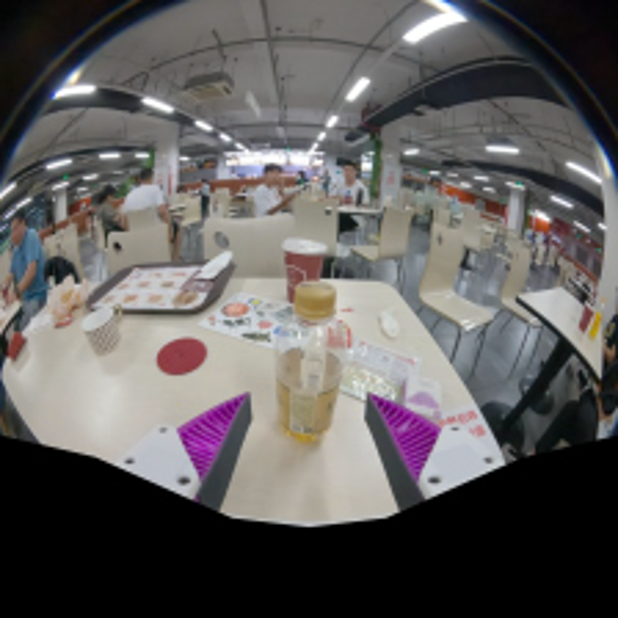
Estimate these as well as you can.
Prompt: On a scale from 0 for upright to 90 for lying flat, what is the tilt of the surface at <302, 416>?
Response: Roughly 1°

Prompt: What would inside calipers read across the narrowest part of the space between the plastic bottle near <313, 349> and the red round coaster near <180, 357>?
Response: Roughly 17 cm

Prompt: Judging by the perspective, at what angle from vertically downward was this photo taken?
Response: Roughly 59°

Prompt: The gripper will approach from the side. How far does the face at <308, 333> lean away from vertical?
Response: Roughly 55°

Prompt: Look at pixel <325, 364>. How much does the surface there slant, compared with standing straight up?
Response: Roughly 2°

